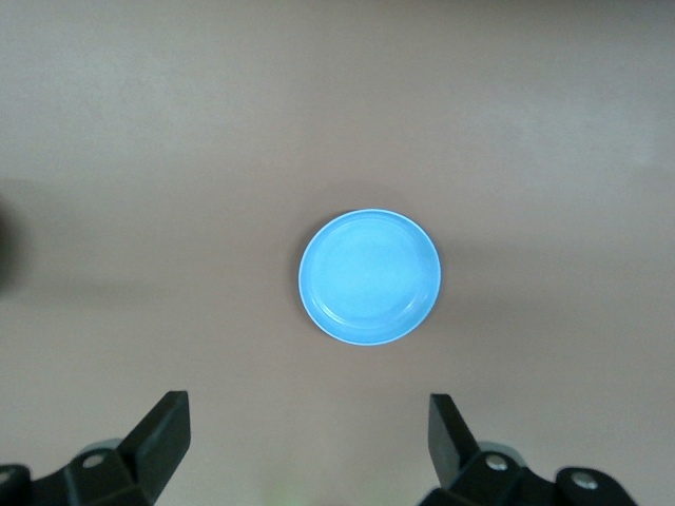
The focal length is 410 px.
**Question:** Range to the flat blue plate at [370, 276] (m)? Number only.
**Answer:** 0.583

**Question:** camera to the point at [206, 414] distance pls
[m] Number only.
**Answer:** 0.627

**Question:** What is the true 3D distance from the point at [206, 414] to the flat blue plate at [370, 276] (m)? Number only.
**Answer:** 0.334

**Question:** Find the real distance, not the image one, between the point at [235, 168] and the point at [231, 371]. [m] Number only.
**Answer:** 0.300

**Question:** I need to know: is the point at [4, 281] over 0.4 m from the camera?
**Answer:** yes

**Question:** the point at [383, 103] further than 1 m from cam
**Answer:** no

